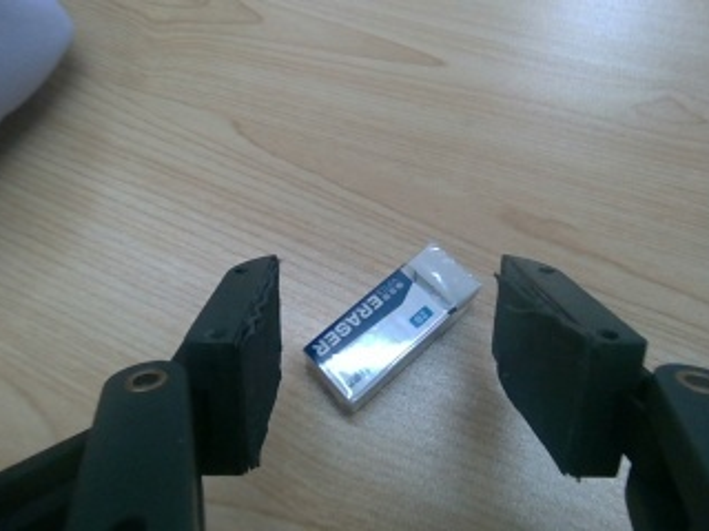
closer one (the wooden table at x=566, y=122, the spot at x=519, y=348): spot at x=519, y=348
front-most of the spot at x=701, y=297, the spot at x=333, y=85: spot at x=701, y=297
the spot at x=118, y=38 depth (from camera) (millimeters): 180
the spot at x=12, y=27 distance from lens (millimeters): 140
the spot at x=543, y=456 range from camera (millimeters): 110
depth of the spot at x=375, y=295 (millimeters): 117
